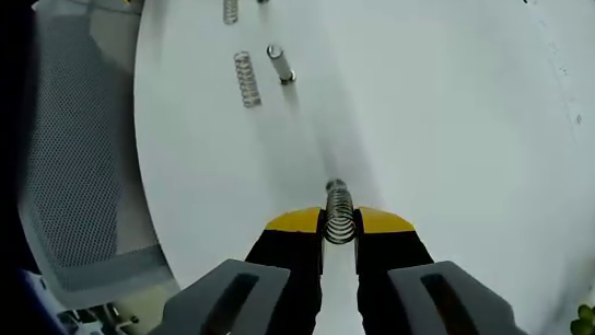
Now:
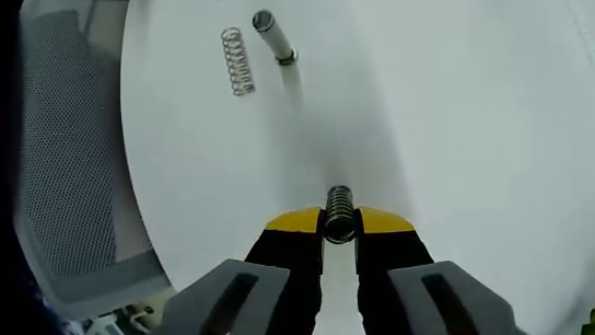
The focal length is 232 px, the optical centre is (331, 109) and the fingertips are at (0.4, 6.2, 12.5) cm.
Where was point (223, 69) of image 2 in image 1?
[234, 85]
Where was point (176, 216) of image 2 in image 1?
[185, 211]
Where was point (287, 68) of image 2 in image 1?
[287, 87]
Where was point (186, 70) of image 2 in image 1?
[201, 84]
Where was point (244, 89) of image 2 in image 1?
[252, 102]
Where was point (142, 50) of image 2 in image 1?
[156, 66]
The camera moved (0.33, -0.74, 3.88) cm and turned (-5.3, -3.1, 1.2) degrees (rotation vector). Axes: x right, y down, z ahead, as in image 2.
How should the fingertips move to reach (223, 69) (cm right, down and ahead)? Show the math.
Match in image 1: (234, 85)
Lens distortion: small
With the camera's turn undone = (234, 85) rotated by (5.3, 3.1, -1.2) degrees = (247, 66)
Disparity in x = 247 - 223 = 24 px
Pixels from centre = 247 - 331 = -84 px
Depth = (focal length * move right - pixels from centre * move ahead) / disparity = (232 * 0.33 - (-84) * 3.88) / 24 = (76.56 - (-325.92)) / 24 = 402.48 / 24 = 16.8 cm
Right of the camera: about -8.5 cm
Down from the camera: about -3.1 cm
From the fingertips = (right, down, depth) - fingertips = (-8.5, -3.1, 16.8) - (0.4, 6.2, 12.5) = (-8.9, -9.3, 4.3) cm
Between the fingers? no
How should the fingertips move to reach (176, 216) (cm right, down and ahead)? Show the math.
Match in image 1: (185, 211)
Lens distortion: too large to triangulate
Depth by eye: about 14.9 cm
Right of the camera: about -13.1 cm
Down from the camera: about 9.1 cm
From the fingertips = (right, down, depth) - fingertips = (-13.1, 9.1, 14.9) - (0.4, 6.2, 12.5) = (-13.5, 2.9, 2.4) cm
Between the fingers? no
